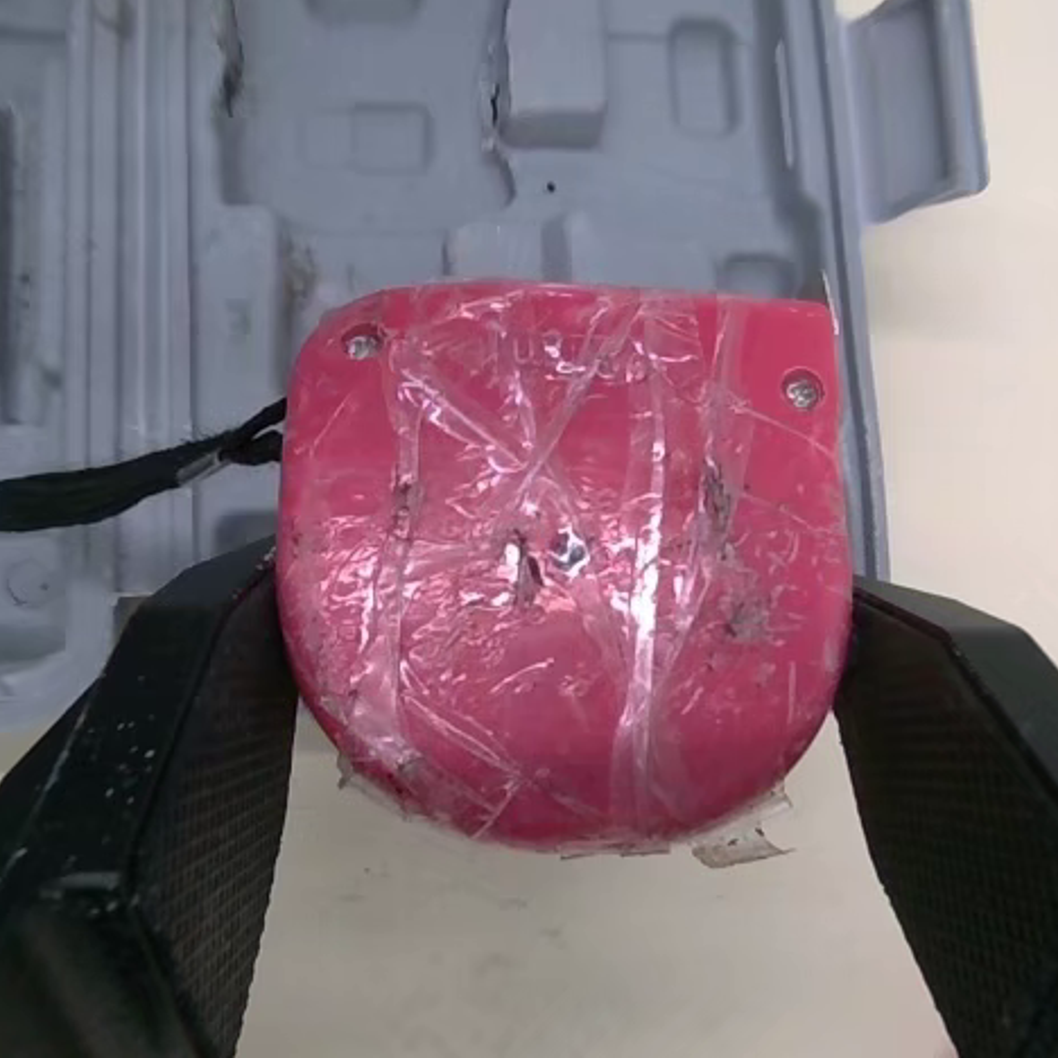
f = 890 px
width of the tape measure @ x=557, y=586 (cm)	5.5
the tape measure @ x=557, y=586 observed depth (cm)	8.3
